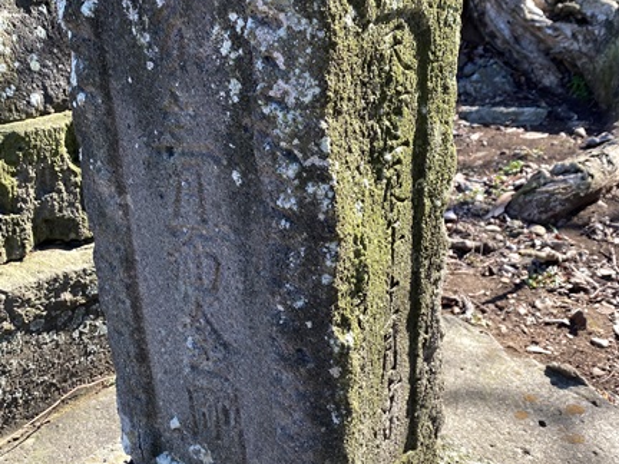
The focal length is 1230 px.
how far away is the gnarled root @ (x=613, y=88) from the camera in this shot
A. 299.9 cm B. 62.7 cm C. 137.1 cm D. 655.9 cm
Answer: A
